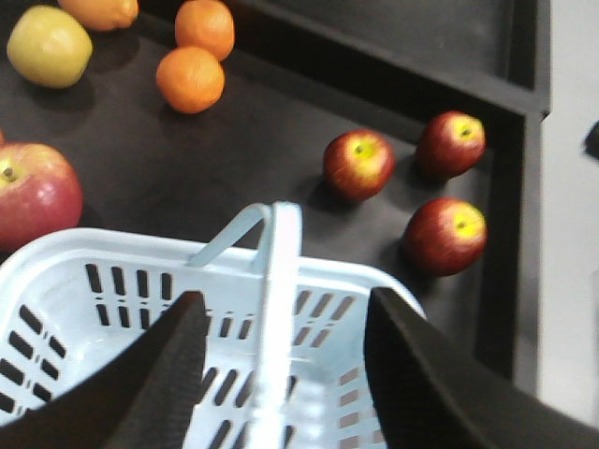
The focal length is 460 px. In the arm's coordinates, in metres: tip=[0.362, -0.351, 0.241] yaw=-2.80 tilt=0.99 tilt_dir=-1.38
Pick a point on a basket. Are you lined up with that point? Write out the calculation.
Basket: pixel (309, 378)
Where the gripper would land if lowered straight down: below the picture
Offset right in the picture ≈ 0.100 m
Offset up in the picture ≈ 0.063 m
Picture right, in the arm's axes = (cos(yaw), sin(yaw)) = (cos(-2.80), sin(-2.80)) = (-0.942, -0.335)
Picture up, in the arm's axes = (-sin(yaw), cos(yaw)) = (0.335, -0.942)
Move = offset right · picture right + offset up · picture up = 0.100 · (-0.942, -0.335) + 0.063 · (0.335, -0.942) = (-0.073, -0.093) m
Goal = tip + move = (0.362, -0.351) + (-0.073, -0.093) = (0.289, -0.444) m
Distance to move = √((-0.073)² + (-0.093)²) = 0.118 m
Lined up (within 0.02 m)? 0.118 ≥ 0.02, so no
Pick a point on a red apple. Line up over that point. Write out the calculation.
Red apple: pixel (358, 163)
Where the gripper would land if lowered straight down: below the picture
Offset right in the picture ≈ 0.141 m
Offset up in the picture ≈ 0.267 m
Picture right, in the arm's axes = (cos(yaw), sin(yaw)) = (cos(-2.80), sin(-2.80)) = (-0.942, -0.335)
Picture up, in the arm's axes = (-sin(yaw), cos(yaw)) = (0.335, -0.942)
Move = offset right · picture right + offset up · picture up = 0.141 · (-0.942, -0.335) + 0.267 · (0.335, -0.942) = (-0.043, -0.299) m
Goal = tip + move = (0.362, -0.351) + (-0.043, -0.299) = (0.319, -0.650) m
Distance to move = √((-0.043)² + (-0.299)²) = 0.302 m
Lined up before the move (within 0.02 m)? 0.302 ≥ 0.02, so no
